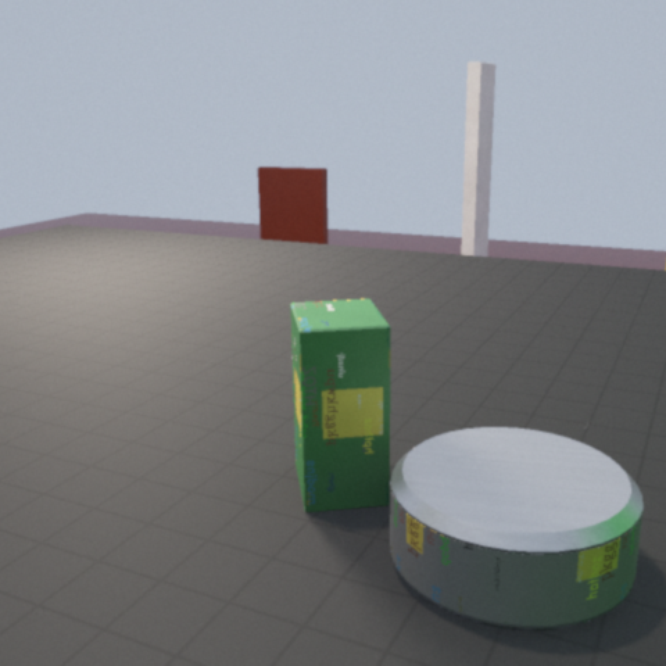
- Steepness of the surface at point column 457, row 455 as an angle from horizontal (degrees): 0°
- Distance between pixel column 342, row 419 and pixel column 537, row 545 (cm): 10 cm
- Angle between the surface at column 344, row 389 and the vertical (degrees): 0°
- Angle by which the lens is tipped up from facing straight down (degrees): 73°
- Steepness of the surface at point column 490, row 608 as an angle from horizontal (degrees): 90°
